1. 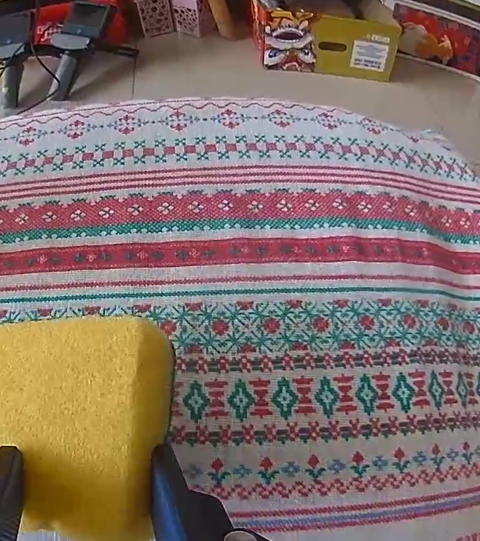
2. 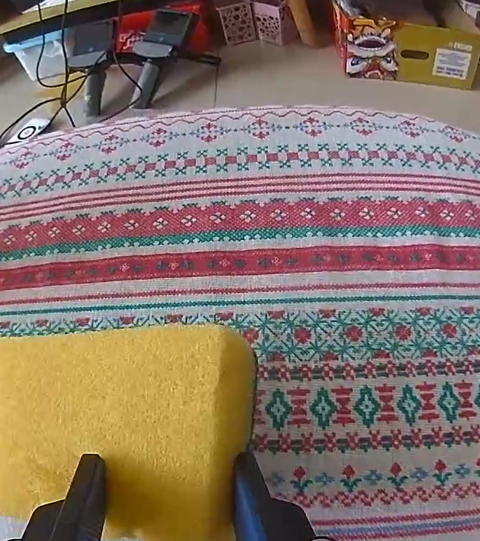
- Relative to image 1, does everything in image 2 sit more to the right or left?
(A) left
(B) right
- (B) right
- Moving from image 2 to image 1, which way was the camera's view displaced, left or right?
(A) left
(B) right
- (B) right
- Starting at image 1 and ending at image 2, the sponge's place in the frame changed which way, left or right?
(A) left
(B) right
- (B) right
